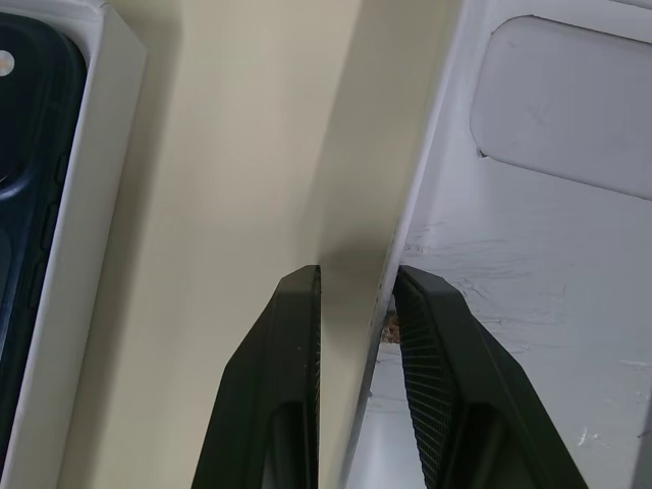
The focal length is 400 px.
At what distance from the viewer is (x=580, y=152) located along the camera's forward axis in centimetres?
10.1

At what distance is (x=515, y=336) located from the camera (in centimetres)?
10.3

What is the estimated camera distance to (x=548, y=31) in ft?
0.330

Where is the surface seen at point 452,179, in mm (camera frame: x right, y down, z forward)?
(34, -17, 103)

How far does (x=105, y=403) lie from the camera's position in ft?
0.345

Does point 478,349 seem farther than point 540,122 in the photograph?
No

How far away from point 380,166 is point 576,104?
0.052m

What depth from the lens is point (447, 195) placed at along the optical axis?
0.337 feet

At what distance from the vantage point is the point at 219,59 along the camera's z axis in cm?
10.4

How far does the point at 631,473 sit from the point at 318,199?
0.342 feet

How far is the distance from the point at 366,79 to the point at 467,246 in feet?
0.165

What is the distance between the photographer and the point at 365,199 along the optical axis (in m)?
0.104

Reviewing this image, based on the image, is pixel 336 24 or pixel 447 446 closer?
pixel 447 446

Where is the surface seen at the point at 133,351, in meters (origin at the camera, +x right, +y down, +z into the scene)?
(-0.049, 0.028, 0.105)

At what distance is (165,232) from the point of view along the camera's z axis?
10.5 cm

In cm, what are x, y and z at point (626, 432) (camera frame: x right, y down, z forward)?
(7.6, 4.7, 9.9)

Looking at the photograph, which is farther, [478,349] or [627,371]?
[627,371]

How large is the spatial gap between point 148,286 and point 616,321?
0.120m

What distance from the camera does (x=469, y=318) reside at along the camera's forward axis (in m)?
0.071

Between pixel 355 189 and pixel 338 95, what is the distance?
0.025 meters

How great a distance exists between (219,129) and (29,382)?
0.248 feet
